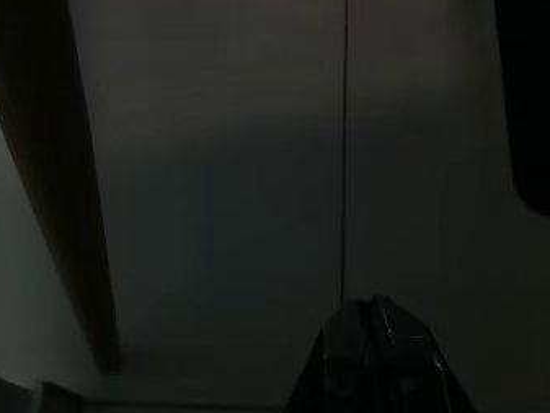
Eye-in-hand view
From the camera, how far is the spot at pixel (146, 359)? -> 70.1 cm
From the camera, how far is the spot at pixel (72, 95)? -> 38.2 cm
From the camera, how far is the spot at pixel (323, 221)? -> 77.0 cm
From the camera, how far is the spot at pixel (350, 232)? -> 76.3 cm
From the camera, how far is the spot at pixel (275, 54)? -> 86.7 cm
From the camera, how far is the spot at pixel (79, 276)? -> 52.5 cm
